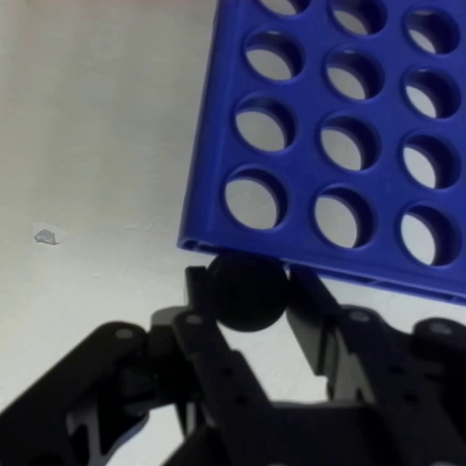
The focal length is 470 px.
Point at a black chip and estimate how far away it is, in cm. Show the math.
Position in the image: (246, 298)
Endpoints: (247, 255), (247, 332)
Apparent size = 332 - 255 = 77 px
Actual size: about 2.7 cm
Depth = focal length * actual size / apparent size = 470 * 2.7 / 77 = 16.5 cm
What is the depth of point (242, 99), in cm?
18.3
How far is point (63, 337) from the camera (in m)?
0.279
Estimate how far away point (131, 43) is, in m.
0.326
